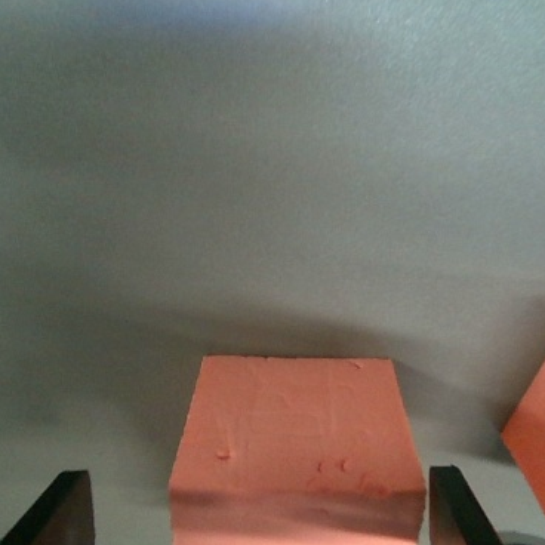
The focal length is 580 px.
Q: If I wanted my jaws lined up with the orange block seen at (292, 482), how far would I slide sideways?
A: Right: 9 millimetres
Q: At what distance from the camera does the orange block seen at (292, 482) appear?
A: 139 millimetres
